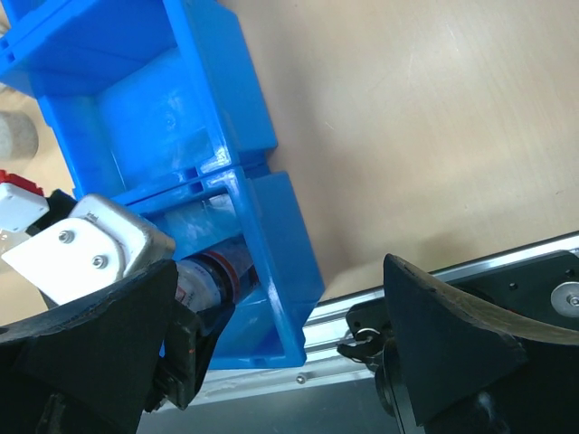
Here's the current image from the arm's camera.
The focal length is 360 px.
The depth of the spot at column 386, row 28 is 288 millimetres.
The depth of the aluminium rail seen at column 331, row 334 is 373 millimetres.
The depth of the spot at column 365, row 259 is 340 millimetres.
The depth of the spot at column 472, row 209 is 297 millimetres.
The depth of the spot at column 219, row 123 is 239 millimetres.
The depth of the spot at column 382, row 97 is 302 millimetres.
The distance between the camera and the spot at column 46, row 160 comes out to 469 millimetres.
